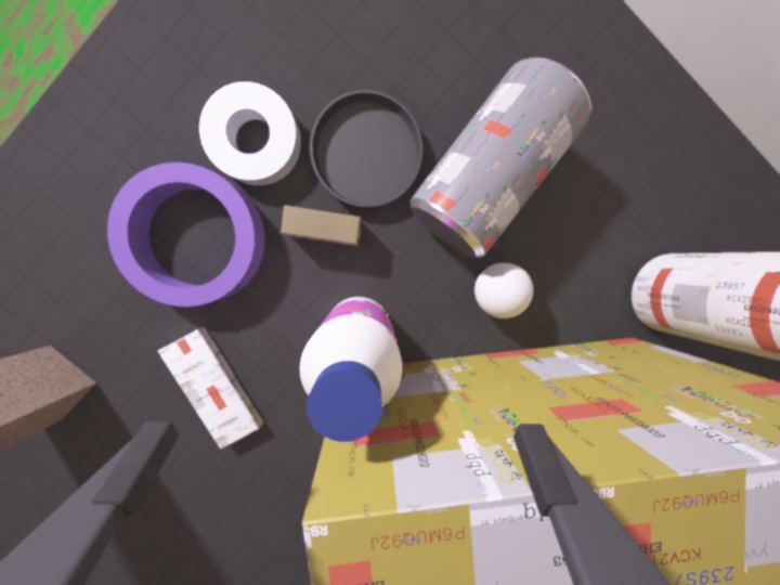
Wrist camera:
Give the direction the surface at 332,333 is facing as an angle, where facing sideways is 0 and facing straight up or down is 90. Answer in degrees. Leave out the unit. 25
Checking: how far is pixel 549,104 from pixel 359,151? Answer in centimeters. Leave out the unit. 13.5
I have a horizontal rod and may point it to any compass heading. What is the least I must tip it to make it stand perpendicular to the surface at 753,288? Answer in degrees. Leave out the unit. 0
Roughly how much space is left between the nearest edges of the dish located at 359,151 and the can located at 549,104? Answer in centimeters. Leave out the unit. 1.2
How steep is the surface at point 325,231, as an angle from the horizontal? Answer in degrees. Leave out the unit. 0
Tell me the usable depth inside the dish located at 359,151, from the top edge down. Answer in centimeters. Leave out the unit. 1.0
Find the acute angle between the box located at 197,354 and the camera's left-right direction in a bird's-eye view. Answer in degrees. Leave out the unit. 62
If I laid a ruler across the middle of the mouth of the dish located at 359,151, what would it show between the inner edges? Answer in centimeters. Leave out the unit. 8.1
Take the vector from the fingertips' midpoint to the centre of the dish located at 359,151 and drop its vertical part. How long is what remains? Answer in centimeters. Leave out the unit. 13.4
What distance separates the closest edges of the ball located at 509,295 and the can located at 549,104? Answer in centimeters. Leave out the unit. 1.4
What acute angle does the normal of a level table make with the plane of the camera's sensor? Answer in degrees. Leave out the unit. 84
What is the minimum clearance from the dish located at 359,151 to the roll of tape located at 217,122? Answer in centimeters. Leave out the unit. 1.0
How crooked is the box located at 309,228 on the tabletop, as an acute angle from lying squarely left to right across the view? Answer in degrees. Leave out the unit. 8
